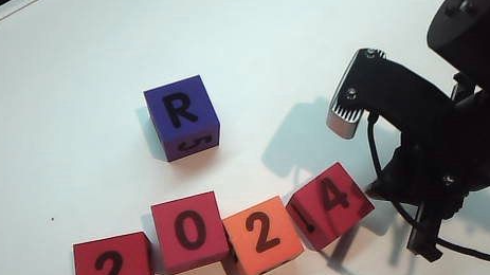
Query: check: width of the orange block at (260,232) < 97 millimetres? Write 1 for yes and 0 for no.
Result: 1
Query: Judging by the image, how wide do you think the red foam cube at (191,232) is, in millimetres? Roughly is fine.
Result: 49 millimetres
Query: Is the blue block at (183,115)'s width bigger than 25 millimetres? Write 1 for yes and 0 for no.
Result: 1
